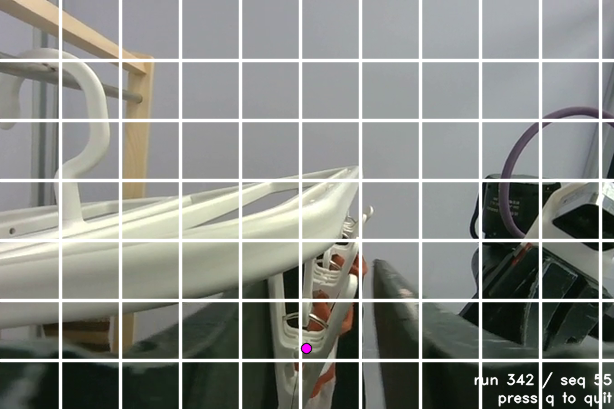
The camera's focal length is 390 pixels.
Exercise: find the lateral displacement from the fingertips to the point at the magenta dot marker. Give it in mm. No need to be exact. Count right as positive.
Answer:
-5
